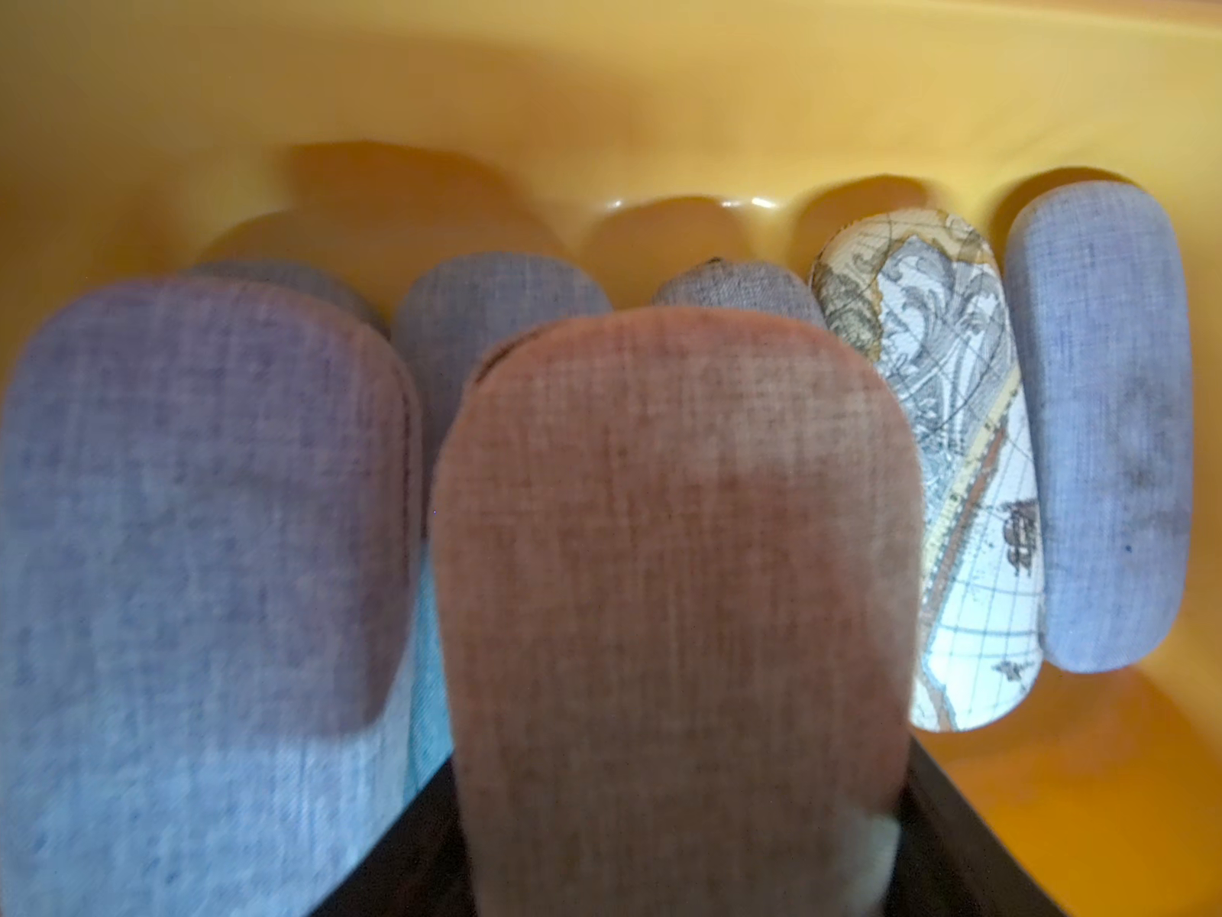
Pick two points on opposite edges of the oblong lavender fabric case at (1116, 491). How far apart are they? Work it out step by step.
True size ≈ 15.2 cm
Opposite edges: (1084, 182), (1135, 662)
Size in the image = √((1135 − 1084)² + (662 − 182)²) = 483 px
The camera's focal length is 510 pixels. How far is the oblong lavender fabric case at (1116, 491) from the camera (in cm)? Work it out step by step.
Depth = focal length × true size ÷ size in the image = 510 × 15.2 ÷ 483 = 16.0 cm
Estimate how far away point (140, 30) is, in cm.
9.2
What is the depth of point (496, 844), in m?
0.060
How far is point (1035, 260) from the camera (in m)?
0.169
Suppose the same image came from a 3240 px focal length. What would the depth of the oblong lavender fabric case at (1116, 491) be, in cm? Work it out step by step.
Depth = focal length × true size ÷ size in the image = 3240 × 15.2 ÷ 483 = 102.0 cm
